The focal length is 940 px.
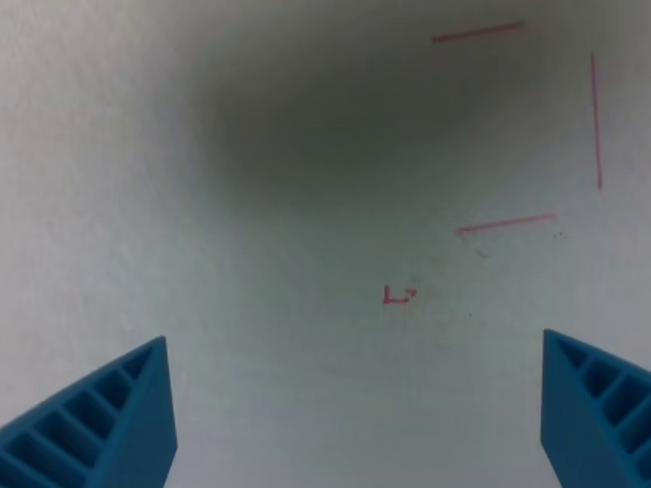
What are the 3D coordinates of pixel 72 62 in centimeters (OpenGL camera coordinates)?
(-8.3, 6.0, -31.8)

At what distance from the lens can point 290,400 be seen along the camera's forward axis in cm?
35.9

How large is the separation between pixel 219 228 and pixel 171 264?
2.2cm

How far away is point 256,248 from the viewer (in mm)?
339

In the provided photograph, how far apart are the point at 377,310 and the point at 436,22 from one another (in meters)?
0.10

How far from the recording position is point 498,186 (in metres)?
0.33

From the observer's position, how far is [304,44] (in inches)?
12.45

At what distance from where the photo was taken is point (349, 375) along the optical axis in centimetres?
35.5

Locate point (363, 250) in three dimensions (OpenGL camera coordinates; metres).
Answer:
(0.014, -0.002, -0.339)

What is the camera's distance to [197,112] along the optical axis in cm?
32.3

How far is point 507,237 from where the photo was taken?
1.107 ft

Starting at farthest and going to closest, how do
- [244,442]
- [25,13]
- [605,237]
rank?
1. [244,442]
2. [605,237]
3. [25,13]

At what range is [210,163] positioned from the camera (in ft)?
1.08

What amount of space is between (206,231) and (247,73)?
5.8 centimetres

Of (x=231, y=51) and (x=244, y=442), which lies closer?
(x=231, y=51)

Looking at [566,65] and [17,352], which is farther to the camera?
[17,352]

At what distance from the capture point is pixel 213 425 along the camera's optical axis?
14.25 inches

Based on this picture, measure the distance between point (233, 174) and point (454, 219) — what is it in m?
0.08

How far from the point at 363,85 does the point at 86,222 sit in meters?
0.11

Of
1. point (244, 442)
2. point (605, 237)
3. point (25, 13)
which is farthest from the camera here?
point (244, 442)

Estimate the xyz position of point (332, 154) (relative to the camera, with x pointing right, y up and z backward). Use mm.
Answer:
(2, 31, -328)

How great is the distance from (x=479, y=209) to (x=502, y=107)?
36 mm
